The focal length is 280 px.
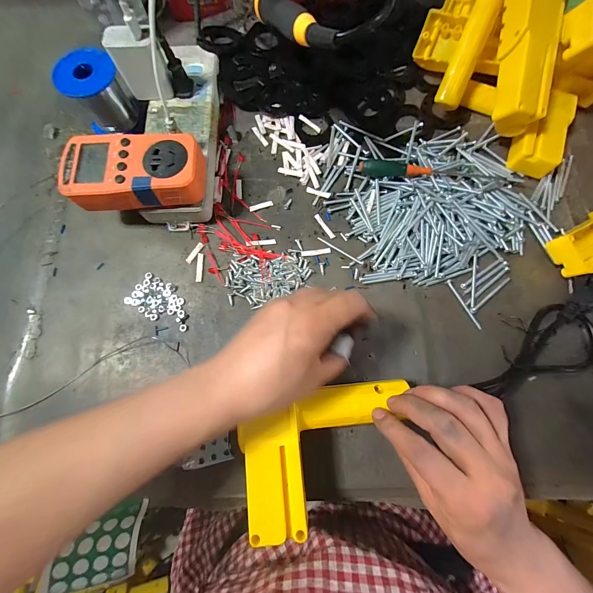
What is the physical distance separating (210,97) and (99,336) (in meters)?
0.305

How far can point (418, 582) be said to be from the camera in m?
0.192

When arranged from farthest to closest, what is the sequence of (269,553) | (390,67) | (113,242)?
(390,67) > (113,242) > (269,553)

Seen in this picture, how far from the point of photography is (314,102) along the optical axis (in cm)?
36.5

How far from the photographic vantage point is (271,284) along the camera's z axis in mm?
293

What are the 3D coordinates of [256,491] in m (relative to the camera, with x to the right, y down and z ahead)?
(-0.030, 0.148, 0.212)

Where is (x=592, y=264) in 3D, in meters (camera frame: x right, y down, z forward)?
(0.296, -0.032, 0.280)

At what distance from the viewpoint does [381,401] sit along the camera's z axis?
229 millimetres

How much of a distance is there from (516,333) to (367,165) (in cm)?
23.4

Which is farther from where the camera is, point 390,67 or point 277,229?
point 390,67

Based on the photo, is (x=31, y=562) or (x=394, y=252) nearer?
(x=31, y=562)

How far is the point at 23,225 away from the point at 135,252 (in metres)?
0.151

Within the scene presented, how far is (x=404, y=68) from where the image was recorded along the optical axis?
37.1cm

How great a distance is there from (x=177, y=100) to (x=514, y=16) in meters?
0.369

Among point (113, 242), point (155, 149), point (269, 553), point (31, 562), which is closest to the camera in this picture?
point (31, 562)

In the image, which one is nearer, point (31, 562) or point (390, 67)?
point (31, 562)

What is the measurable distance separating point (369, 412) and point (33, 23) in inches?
29.55

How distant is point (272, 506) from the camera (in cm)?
20.9

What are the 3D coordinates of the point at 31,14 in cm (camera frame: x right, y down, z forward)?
(-42.7, -45.3, 45.0)

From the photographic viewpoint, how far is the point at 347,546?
8.06 inches

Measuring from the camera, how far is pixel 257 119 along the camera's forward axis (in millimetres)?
364

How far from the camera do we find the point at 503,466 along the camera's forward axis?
17.5 centimetres

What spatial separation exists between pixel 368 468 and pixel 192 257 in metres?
0.277
